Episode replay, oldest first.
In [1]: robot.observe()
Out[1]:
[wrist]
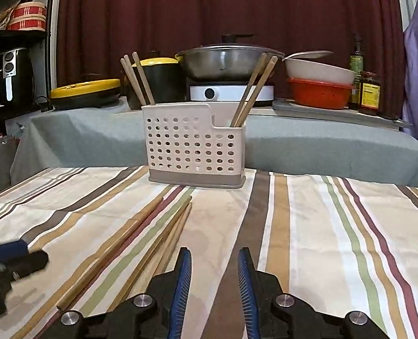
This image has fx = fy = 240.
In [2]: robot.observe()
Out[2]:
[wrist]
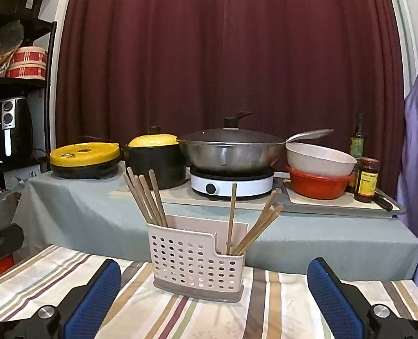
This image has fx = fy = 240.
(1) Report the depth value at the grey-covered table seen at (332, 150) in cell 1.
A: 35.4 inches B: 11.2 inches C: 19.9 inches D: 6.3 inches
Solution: C
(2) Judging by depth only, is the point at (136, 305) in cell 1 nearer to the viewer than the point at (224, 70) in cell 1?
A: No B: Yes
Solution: B
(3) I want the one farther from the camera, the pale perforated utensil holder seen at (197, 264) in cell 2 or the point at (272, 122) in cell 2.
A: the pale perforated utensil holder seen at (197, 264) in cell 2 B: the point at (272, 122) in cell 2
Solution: B
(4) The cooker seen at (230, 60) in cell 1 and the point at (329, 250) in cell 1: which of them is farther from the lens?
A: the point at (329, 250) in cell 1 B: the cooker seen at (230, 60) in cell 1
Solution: B
